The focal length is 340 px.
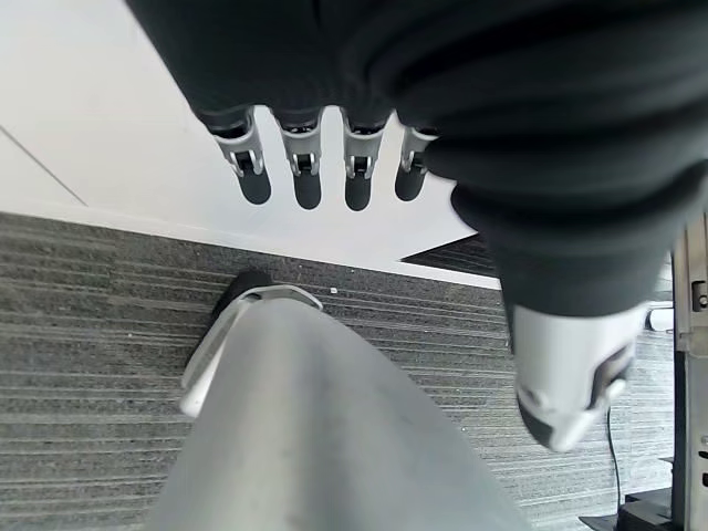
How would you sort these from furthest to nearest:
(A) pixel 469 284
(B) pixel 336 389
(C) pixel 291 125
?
(A) pixel 469 284, (B) pixel 336 389, (C) pixel 291 125

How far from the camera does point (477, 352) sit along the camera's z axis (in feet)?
2.299

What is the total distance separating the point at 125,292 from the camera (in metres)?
0.496

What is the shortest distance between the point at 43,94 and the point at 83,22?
90 millimetres

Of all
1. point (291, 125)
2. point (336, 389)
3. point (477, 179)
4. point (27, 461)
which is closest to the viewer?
point (477, 179)

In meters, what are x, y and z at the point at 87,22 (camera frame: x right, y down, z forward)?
(-0.122, -0.117, 0.154)

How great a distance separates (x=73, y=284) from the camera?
0.476 meters

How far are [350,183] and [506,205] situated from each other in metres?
0.109

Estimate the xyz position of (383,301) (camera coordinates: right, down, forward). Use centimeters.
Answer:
(4.5, 3.4, 63.6)

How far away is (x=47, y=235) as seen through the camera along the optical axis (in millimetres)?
473

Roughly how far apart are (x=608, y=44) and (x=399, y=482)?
0.126 metres

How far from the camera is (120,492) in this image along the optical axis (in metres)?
0.467

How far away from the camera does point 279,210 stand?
374 mm

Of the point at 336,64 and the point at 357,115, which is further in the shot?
the point at 357,115

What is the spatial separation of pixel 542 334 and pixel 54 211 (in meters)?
0.586

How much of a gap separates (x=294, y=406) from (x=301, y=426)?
1.2 cm

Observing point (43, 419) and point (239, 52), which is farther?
point (43, 419)

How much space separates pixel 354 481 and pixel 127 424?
0.498 m

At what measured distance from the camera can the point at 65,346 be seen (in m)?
0.464

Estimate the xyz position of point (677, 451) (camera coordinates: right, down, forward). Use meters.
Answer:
(0.227, 0.121, 0.241)

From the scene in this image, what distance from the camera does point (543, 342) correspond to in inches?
2.88

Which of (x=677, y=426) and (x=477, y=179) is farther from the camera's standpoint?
(x=677, y=426)

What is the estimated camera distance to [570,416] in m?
0.080
